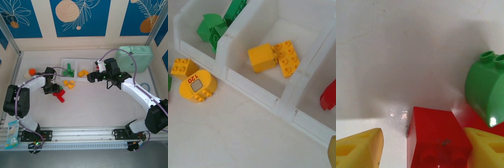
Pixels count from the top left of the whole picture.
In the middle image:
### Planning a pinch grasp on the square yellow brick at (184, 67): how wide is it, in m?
I'd say 0.038 m.

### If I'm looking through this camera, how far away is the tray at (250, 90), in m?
I'd say 0.269 m.

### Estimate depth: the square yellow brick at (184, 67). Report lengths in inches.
That's 12.5 in.

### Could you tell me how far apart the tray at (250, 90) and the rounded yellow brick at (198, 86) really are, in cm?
My estimate is 9.3 cm.

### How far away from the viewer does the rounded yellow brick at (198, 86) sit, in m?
Depth: 0.303 m.

